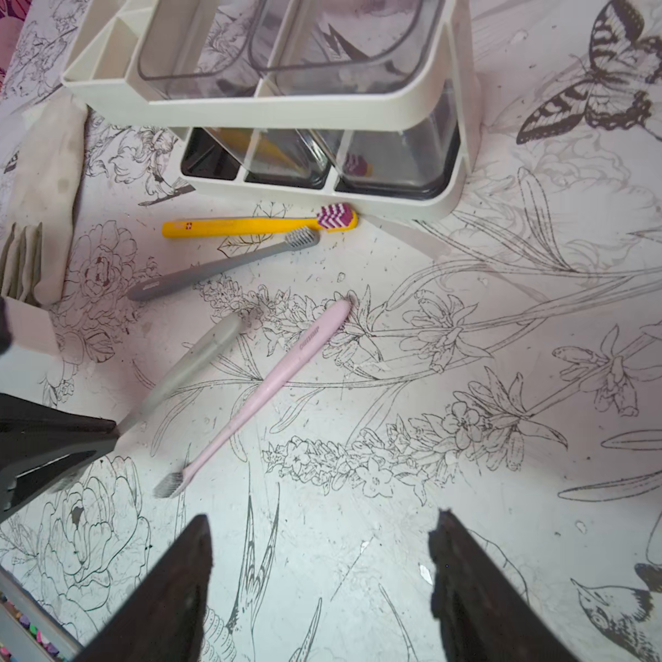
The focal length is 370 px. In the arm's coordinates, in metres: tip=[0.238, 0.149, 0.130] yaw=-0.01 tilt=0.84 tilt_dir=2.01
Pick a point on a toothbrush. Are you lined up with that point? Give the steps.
Toothbrush: pixel (174, 484)
Going straight down, the gripper lands at: (421, 484)
Error right in the picture ≈ -0.178 m
Error up in the picture ≈ -0.009 m
Picture right, in the arm's axes = (cos(yaw), sin(yaw)) = (cos(-0.01), sin(-0.01)) = (1.000, -0.010)
Picture up, in the arm's axes = (-sin(yaw), cos(yaw)) = (0.010, 1.000)
Move = error right × picture right + error up × picture up = -0.178 × (1.000, -0.010) + (-0.009) × (0.010, 1.000) = (-0.178, -0.007) m
Target = tip + move = (0.238, 0.149) + (-0.178, -0.007) = (0.060, 0.142) m
Length of the move = √((-0.178)² + (-0.007)²) = 0.178 m
Lined up (within 0.02 m)? 0.178 ≥ 0.02, so no
